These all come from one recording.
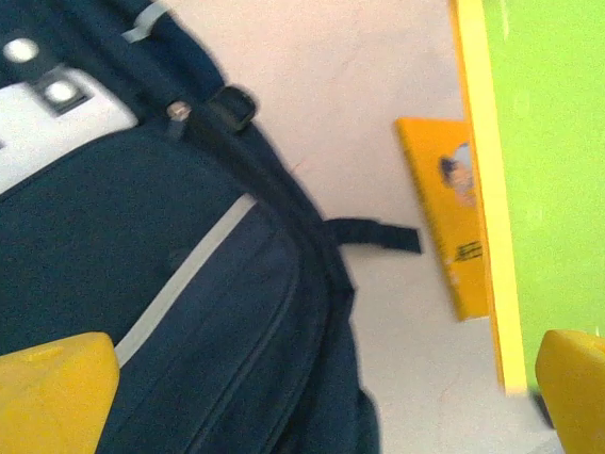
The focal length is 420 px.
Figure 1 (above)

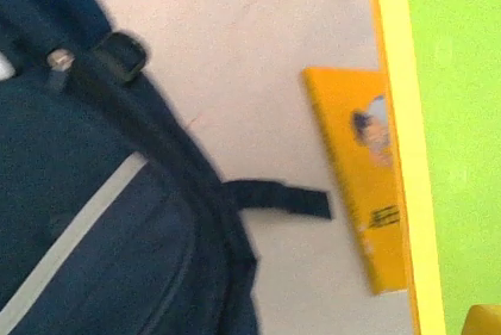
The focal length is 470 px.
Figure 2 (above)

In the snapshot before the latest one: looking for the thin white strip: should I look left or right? Left
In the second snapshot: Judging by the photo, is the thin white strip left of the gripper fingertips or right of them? Left
